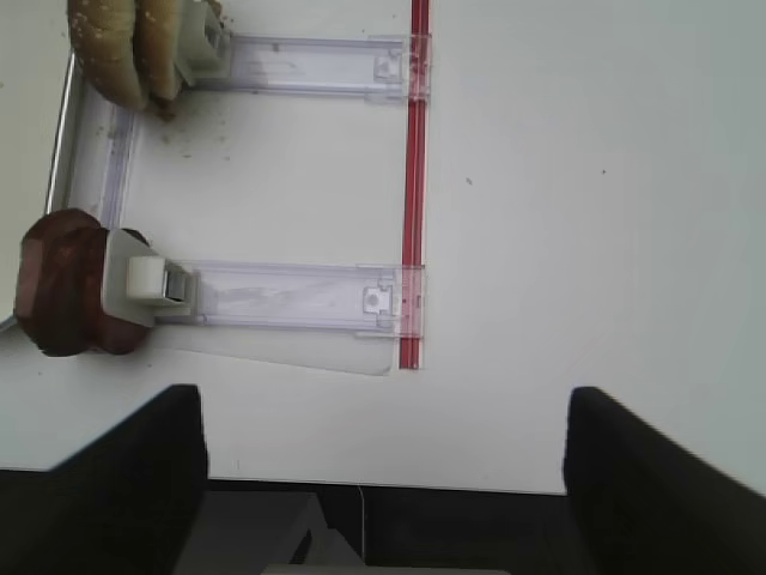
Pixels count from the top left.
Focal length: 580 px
What distance is the red strip from the robot's fingertips?
Options: 27in | 16in | 9in
Answer: 9in
